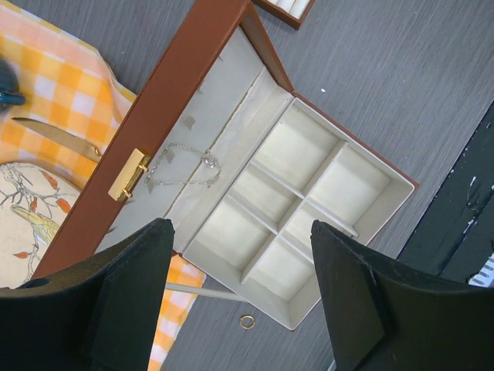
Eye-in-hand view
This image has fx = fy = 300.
Operator: If something struck the blue mug at (x=11, y=97) on its left as seen in the photo, would the blue mug at (x=11, y=97) move toward the edge or the middle of the frame?
Robot: the middle
Operator: Which sideways direction, right or left, would not bring the gripper nearer to the knife at (x=55, y=134) as the camera sees it?
Robot: right
